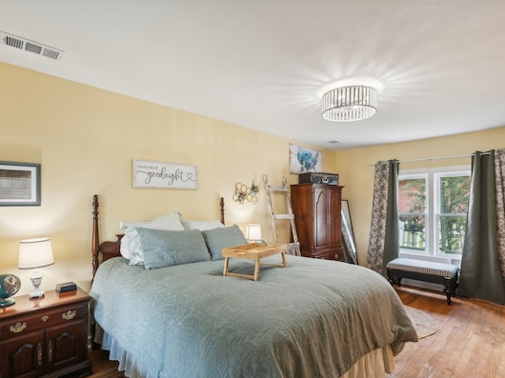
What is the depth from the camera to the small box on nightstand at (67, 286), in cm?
214.6
